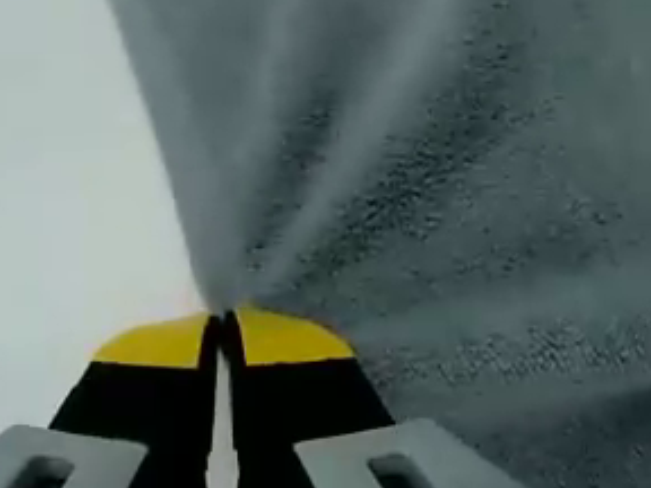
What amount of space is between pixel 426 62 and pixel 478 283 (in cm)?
7.0

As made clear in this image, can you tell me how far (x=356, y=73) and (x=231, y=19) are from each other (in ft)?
0.171

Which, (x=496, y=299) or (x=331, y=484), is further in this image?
(x=496, y=299)

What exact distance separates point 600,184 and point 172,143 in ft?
0.451

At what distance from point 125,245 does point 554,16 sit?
16.3 cm

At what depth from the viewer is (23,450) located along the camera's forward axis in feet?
0.189

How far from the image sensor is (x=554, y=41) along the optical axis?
14.0cm

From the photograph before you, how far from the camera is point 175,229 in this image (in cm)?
14.1

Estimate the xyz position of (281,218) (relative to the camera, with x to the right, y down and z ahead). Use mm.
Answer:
(-13, -8, 140)

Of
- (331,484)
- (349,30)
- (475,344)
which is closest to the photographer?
(331,484)

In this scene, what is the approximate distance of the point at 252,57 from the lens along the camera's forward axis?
0.153 metres

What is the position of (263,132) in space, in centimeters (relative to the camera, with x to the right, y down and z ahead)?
(-1.9, -3.5, 14.6)

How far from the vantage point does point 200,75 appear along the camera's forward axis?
0.153 meters

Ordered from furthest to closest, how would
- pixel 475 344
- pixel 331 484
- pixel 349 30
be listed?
1. pixel 349 30
2. pixel 475 344
3. pixel 331 484

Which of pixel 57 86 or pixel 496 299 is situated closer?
pixel 496 299

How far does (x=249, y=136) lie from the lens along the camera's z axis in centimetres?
14.7

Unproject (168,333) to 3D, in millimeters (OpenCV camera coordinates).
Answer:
(-33, 21, 100)

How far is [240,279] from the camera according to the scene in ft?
0.445

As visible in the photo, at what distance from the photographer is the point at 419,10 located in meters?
0.148

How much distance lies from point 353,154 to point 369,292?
0.134ft

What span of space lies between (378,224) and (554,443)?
87 millimetres

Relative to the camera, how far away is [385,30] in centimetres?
14.9

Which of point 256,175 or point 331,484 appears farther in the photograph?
point 256,175
